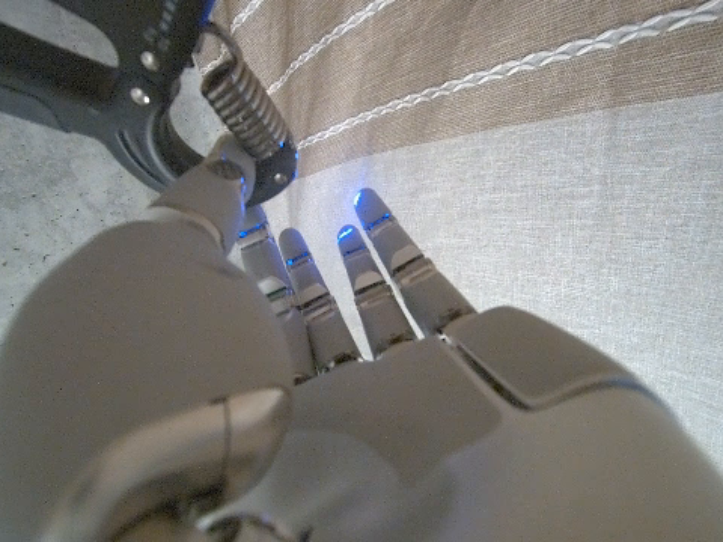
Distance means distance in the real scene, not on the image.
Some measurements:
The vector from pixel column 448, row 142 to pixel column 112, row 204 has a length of 68 cm.
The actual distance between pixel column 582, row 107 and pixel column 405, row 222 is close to 26 cm.
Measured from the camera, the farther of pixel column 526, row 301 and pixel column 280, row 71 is pixel column 280, row 71.
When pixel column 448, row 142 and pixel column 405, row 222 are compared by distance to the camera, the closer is pixel column 448, row 142.
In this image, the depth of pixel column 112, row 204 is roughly 68 cm.
